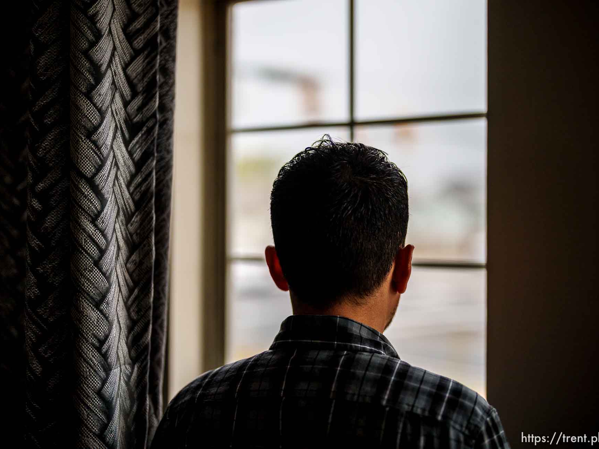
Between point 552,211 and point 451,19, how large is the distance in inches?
19.9

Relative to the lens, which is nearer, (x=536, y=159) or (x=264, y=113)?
(x=536, y=159)

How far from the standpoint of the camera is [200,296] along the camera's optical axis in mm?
1510

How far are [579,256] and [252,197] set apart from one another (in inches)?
31.9

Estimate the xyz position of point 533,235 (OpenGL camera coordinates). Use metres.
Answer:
(0.47, -0.02, -1.12)

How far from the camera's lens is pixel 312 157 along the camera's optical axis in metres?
0.78

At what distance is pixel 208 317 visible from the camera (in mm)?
1524

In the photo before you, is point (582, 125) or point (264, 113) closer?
point (582, 125)

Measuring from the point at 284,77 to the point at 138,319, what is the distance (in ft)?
2.46

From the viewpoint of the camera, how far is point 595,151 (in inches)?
42.0

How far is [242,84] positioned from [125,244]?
2.09 feet

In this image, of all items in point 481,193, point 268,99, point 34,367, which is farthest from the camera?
point 268,99

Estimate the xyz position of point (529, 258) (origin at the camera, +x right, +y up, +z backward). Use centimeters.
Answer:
(47, -7, -112)

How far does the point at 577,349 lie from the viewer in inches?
42.8

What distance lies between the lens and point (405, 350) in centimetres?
135

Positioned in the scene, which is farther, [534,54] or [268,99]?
[268,99]

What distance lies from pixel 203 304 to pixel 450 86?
2.81 feet

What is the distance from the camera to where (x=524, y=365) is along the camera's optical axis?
1130mm

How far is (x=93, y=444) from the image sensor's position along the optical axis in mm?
1013

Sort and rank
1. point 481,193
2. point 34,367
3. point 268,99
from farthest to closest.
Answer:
1. point 268,99
2. point 481,193
3. point 34,367

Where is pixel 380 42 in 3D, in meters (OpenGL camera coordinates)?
(0.20, 0.45, -1.35)

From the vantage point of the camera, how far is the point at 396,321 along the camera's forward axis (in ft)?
4.47

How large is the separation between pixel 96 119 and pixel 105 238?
0.73ft
